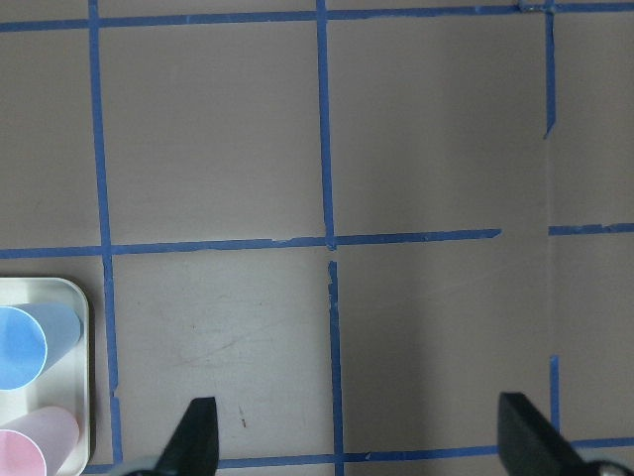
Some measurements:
Measured from the camera, the spot at pixel [213, 263] is 49.3 centimeters away.
Looking through the camera, the spot at pixel [564, 230] is about 50.0 centimeters away.
The distance from the spot at pixel [390, 289] to the spot at pixel [221, 224] is 19.6 centimeters.
The direct distance between the spot at pixel [213, 263] and the spot at pixel [358, 292] works out to 15.9 centimeters.
